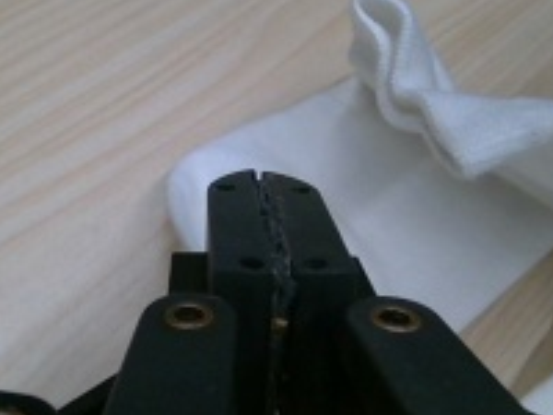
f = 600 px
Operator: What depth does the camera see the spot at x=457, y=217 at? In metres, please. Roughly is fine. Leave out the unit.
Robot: 0.18
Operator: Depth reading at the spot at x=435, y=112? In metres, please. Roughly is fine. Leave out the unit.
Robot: 0.13
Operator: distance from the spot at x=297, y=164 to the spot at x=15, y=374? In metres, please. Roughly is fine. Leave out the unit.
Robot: 0.10
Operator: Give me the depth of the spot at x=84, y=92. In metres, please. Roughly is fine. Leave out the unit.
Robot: 0.18
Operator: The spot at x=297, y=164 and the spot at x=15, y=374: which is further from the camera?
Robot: spot at x=297, y=164
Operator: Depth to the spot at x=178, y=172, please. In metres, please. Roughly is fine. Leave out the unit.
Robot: 0.17
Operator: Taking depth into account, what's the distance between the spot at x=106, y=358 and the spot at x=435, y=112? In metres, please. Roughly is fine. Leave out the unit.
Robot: 0.09
